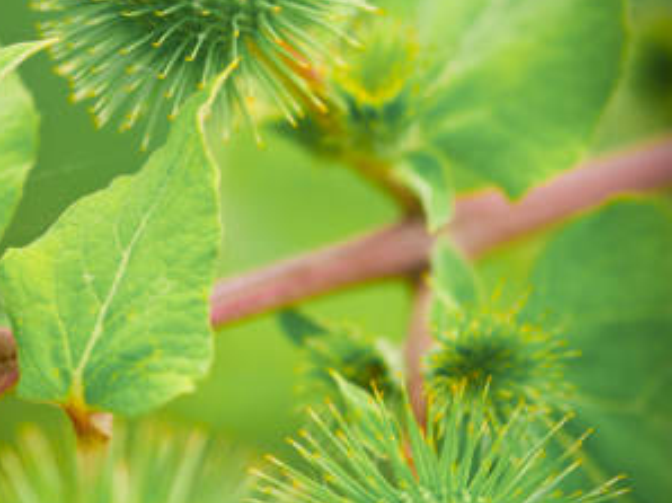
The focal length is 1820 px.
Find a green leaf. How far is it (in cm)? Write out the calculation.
Pixel: (122, 285)
Endpoints: (62, 402), (208, 98)
Apparent size = sqrt((208 - 62)^2 + (402 - 98)^2) = 337 px
Actual size: about 2.3 cm
Depth = focal length * actual size / apparent size = 1820 * 2.3 / 337 = 12.4 cm
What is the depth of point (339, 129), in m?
0.147
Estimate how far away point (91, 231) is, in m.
0.122
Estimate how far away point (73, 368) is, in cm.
12.4
